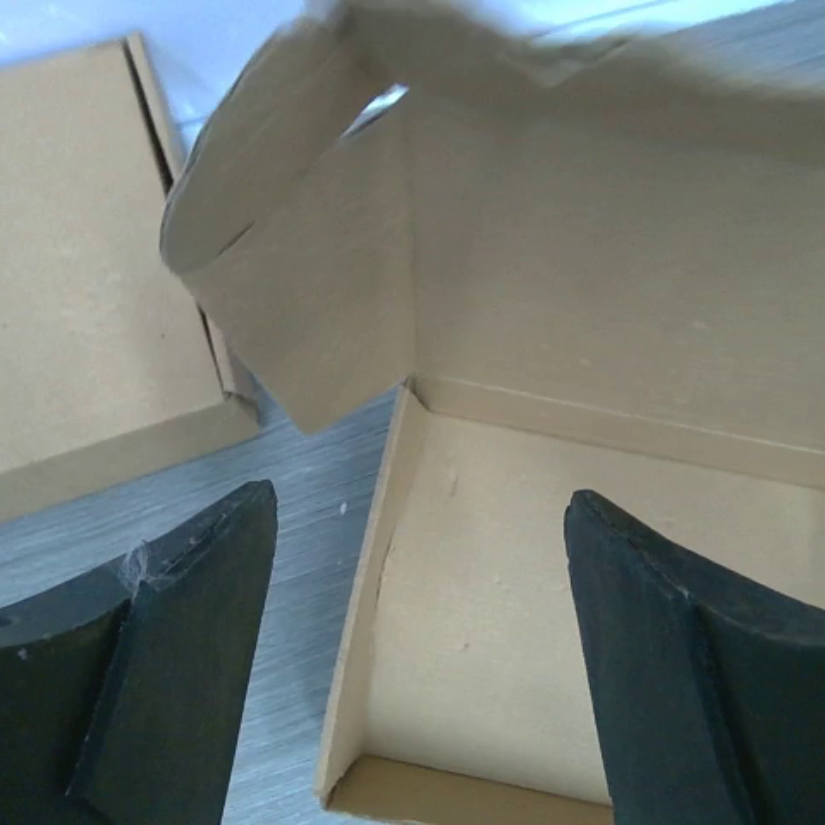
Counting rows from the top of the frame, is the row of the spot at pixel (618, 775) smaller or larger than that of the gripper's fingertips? Larger
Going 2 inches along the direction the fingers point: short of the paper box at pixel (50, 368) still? Yes
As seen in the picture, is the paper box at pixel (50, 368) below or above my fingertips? Above
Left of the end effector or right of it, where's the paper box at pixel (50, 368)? left
